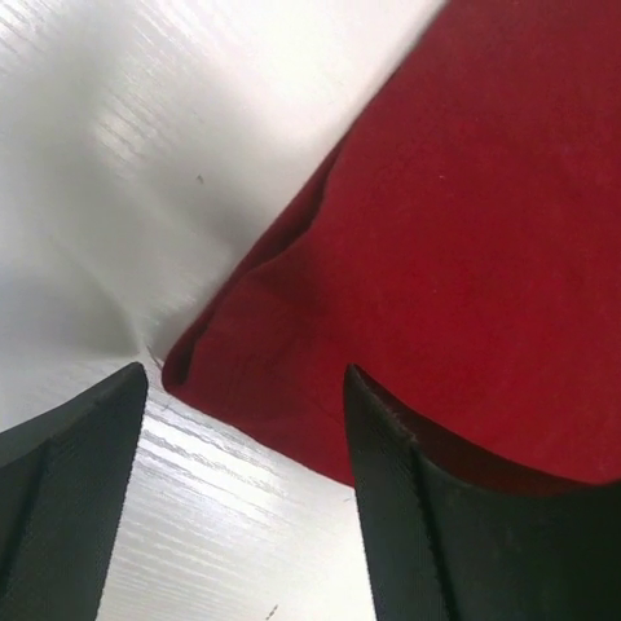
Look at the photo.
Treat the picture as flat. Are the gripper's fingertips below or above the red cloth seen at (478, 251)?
Below.
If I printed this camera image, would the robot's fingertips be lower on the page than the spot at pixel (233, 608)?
Nope.
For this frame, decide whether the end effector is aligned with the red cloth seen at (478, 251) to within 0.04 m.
Nope.
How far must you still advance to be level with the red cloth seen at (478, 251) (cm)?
5.6 cm.
